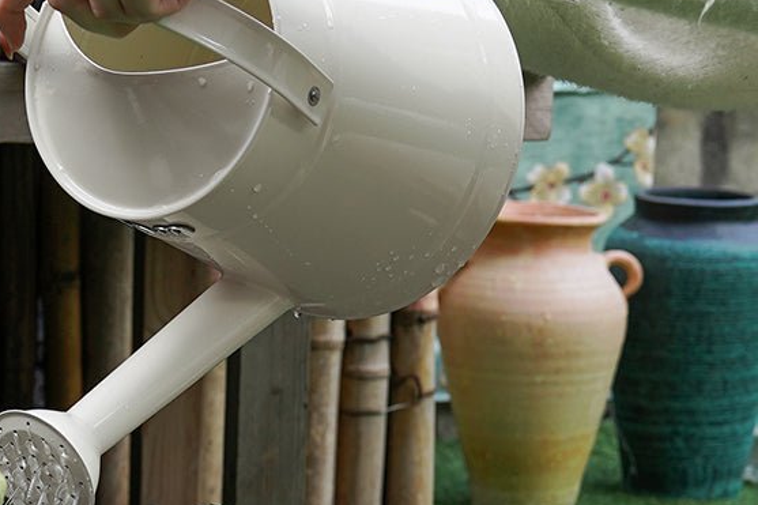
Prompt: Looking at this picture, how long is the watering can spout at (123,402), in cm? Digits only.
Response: 15.1

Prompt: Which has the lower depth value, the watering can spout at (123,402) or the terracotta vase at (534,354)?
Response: watering can spout

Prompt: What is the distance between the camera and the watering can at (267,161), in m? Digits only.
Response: 1.146

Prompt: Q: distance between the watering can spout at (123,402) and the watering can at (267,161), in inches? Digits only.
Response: 5.1

